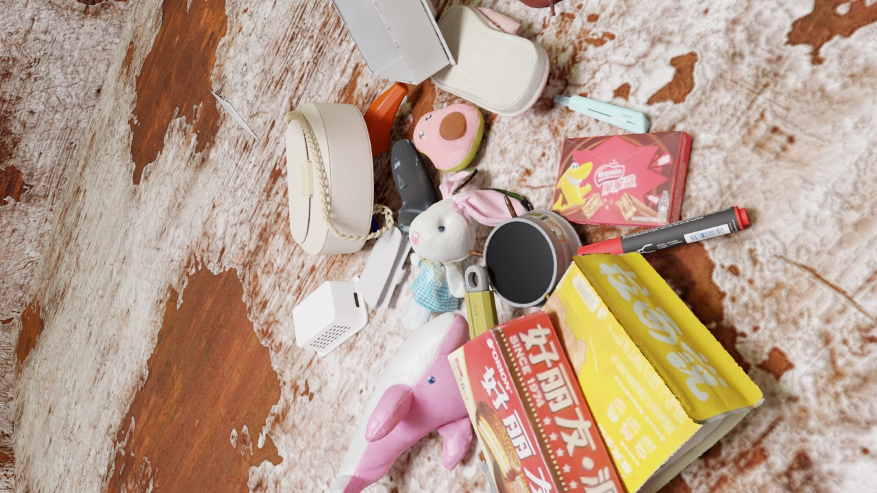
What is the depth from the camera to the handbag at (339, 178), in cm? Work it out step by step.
Edge pixels: (339, 103), (339, 254)
Actual size across the line of sight ≈ 21.3 cm
Size in pixels = 254 - 103 = 151 px
Focal length ≈ 630 px
Depth = focal length · actual size / size in pixels = 630 · 21.3 / 151 = 88.9 cm
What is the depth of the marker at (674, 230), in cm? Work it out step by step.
Edge pixels: (579, 255), (747, 212)
Actual size across the line of sight ≈ 15.3 cm
Size in pixels = √((747 - 579)² + (255 - 212)²) = 173 px
Depth = focal length · actual size / size in pixels = 630 · 15.3 / 173 = 55.7 cm
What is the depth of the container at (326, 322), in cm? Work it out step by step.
Edge pixels: (295, 341), (361, 293)
Actual size across the line of sight ≈ 12.0 cm
Size in pixels = √((361 - 295)² + (341 - 293)²) = 82 px
Depth = focal length · actual size / size in pixels = 630 · 12.0 / 82 = 92.2 cm
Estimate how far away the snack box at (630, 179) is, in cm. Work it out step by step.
Edge pixels: (556, 179), (685, 179)
Actual size across the line of sight ≈ 12.6 cm
Size in pixels = 685 - 556 = 129 px
Depth = focal length · actual size / size in pixels = 630 · 12.6 / 129 = 61.5 cm
